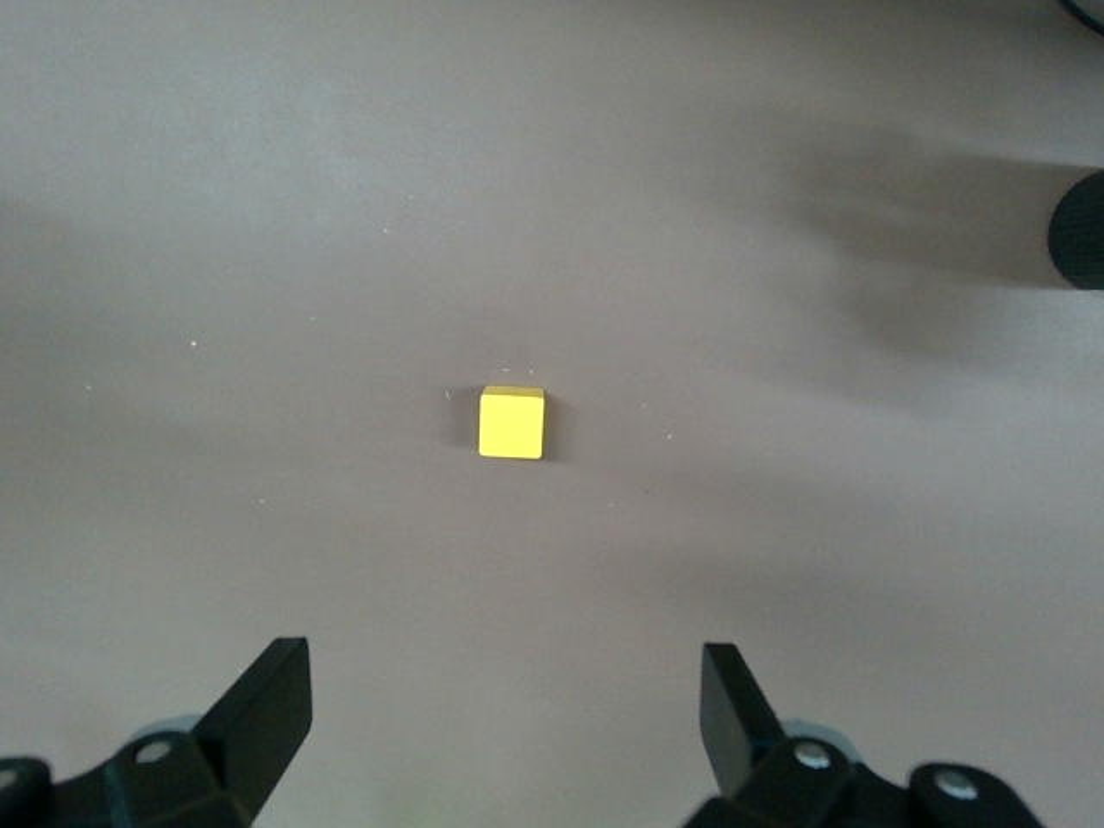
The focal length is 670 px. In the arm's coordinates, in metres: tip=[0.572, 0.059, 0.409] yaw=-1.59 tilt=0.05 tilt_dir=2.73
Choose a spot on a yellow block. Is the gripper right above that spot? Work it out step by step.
Yellow block: at (511, 413)
Going straight down, the gripper lands at: (548, 407)
Error right in the picture ≈ -0.027 m
Error up in the picture ≈ 0.004 m
Picture right, in the arm's axes = (cos(yaw), sin(yaw)) = (cos(-1.59), sin(-1.59)) = (-0.019, -1.000)
Picture up, in the arm's axes = (-sin(yaw), cos(yaw)) = (1.000, -0.019)
Move = error right * picture right + error up * picture up = -0.027 * (-0.019, -1.000) + 0.004 * (1.000, -0.019) = (0.005, 0.027) m
New position = tip + move = (0.572, 0.059) + (0.005, 0.027) = (0.577, 0.086) m
Length of the move = sqrt(0.005^2 + 0.027^2) = 0.027 m
Lined up (within 0.02 m)? 0.027 >= 0.02, so no
